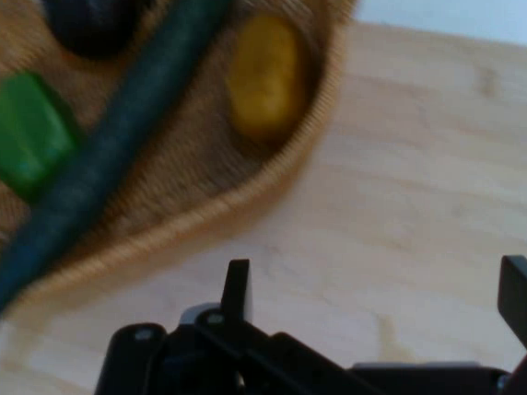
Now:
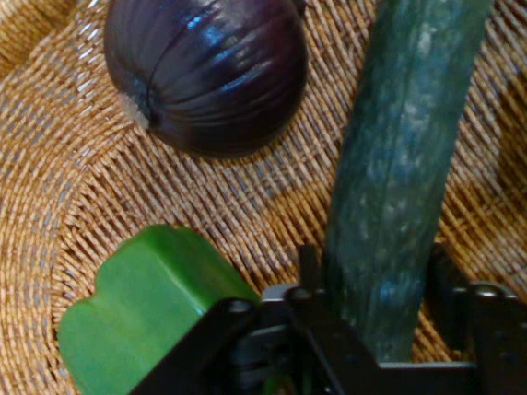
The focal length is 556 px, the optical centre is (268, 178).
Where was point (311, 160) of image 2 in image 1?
hidden
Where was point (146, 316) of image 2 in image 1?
[23, 107]
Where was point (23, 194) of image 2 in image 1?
out of view
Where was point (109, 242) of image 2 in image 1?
hidden
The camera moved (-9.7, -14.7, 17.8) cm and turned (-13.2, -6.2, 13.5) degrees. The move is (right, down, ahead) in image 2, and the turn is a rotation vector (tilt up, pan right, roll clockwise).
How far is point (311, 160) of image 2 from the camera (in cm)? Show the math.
In image 1: hidden, so can't triangulate
Estimated depth ≈ 24.3 cm
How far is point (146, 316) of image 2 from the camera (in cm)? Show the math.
In image 1: (23, 107)
Lens distortion: small
Corrected for the turn = (23, 107) rotated by (13.2, 6.2, -13.5) degrees = (58, 32)
Parallax in y = 32 - 316 = -284 px
Pixels from centre = 32 - 178 = -146 px
Depth = (focal length · move down - pixels from centre · move ahead) / parallax = (556 · (-14.7) - (-146) · 17.8) / (-284) = (-8173.2 - (-2598.8)) / (-284) = -5574.4 / (-284) = 19.6 cm
